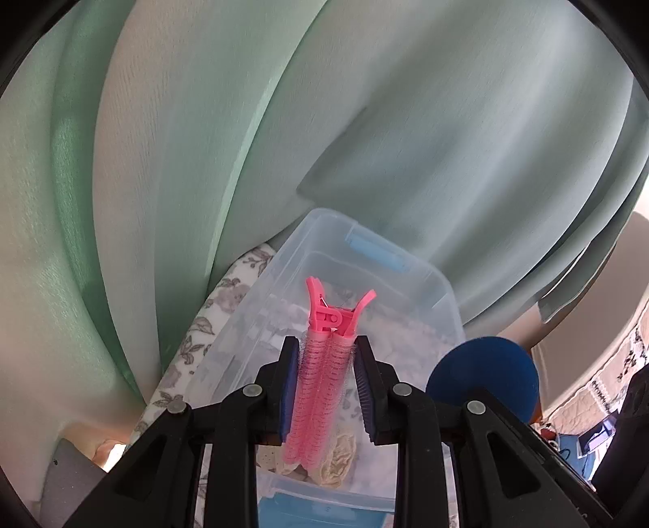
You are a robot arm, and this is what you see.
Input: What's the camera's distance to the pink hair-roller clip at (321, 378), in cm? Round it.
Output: 11 centimeters
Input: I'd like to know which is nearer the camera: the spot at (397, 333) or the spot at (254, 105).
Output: the spot at (254, 105)
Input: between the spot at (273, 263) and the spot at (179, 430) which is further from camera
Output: the spot at (273, 263)
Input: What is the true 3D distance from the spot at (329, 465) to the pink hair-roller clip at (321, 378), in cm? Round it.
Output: 19 centimeters
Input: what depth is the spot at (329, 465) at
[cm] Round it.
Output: 22 centimeters
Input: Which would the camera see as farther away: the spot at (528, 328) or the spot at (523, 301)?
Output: the spot at (528, 328)
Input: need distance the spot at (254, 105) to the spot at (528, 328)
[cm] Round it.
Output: 69 centimeters
